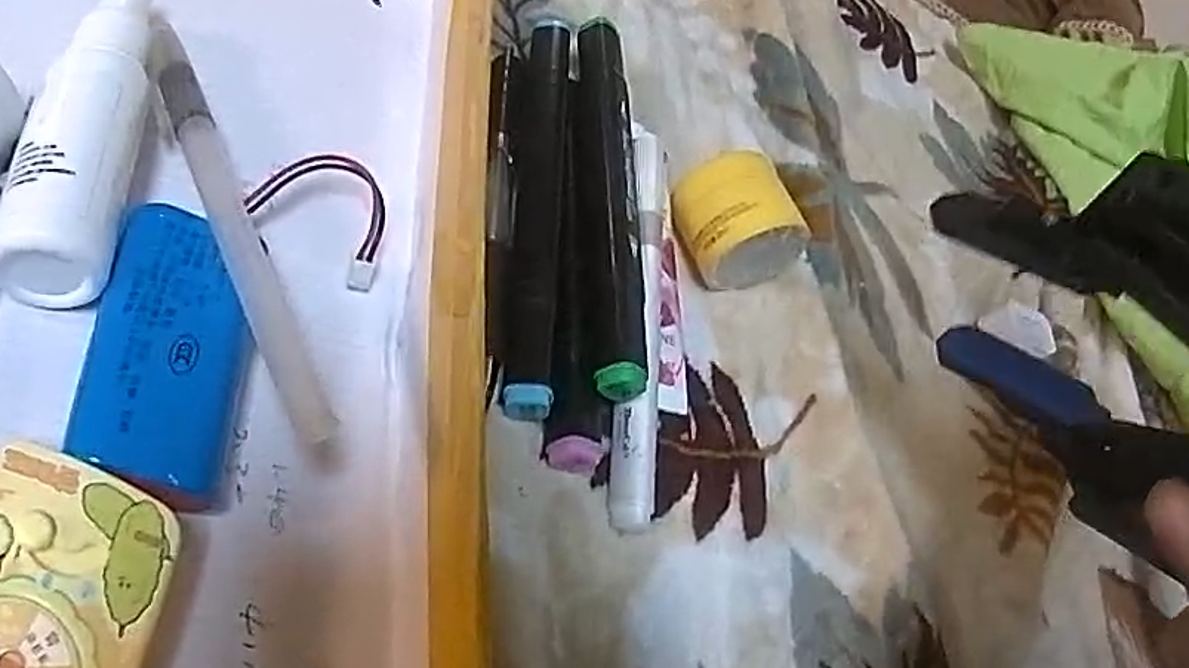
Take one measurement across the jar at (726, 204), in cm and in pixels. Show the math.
Real size ≈ 4.5 cm
Edge pixels: (704, 160), (765, 282)
Apparent size = √((765 - 704)² + (282 - 160)²) = 136 px
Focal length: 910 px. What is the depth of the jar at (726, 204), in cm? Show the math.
Distance from the camera = focal length · real size / apparent size = 910 · 4.5 / 136 = 30.1 cm
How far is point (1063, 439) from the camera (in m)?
0.238
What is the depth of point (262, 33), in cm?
23.1
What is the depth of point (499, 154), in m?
0.261
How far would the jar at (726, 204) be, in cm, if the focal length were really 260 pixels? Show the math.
Distance from the camera = focal length · real size / apparent size = 260 · 4.5 / 136 = 8.6 cm
